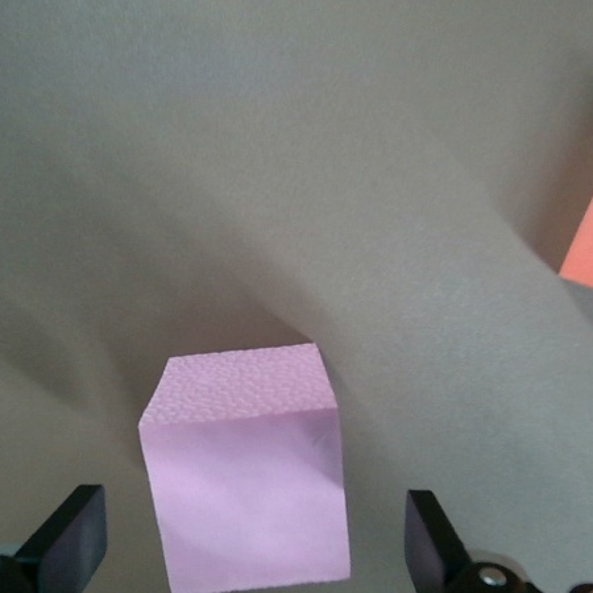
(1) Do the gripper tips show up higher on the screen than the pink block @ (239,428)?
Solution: No.
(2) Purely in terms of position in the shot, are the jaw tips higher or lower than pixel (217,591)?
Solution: The jaw tips are higher in the shot.
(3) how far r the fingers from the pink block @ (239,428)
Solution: About 0.034 meters from the pink block @ (239,428).
